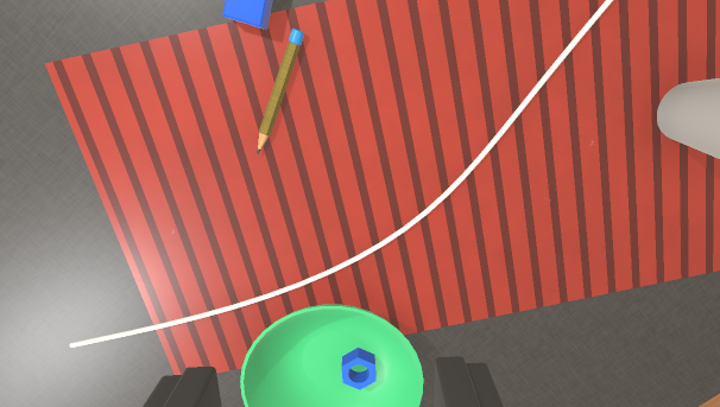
If I'm looking through this camera, how far away is the nut at (357,376)? ~45.1 cm.
Tell me the distance between the spot at (158,38) and the bowl at (315,390). ~35.0 cm.
Could you estimate how far the pencil at (279,86) is from the camera? ~38.1 cm.
For the spot at (158,38) and the spot at (295,370), whose distance to the camera is larger? The spot at (295,370).
Give me the depth of the bowl at (315,390). ~46.5 cm.
In this photo, does the spot at (381,392) lie less than 30 cm from the point the shot was taken from? No.
